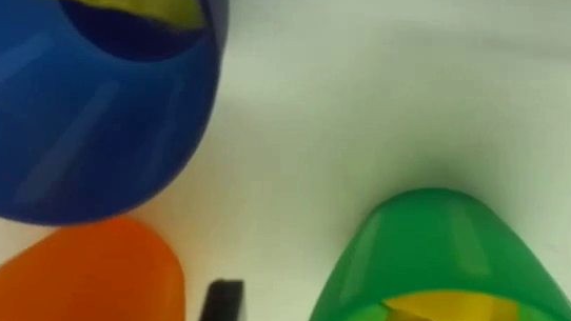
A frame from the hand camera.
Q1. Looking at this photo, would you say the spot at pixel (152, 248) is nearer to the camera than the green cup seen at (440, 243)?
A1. No.

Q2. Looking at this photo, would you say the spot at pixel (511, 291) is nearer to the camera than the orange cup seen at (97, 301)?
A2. Yes.

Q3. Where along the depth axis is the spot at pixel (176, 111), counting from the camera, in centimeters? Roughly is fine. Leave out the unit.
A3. 19

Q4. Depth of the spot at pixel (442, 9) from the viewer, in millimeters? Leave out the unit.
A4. 211

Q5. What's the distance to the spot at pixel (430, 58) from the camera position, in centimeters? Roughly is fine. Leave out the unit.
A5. 22

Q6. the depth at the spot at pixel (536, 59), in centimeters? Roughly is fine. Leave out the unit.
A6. 21

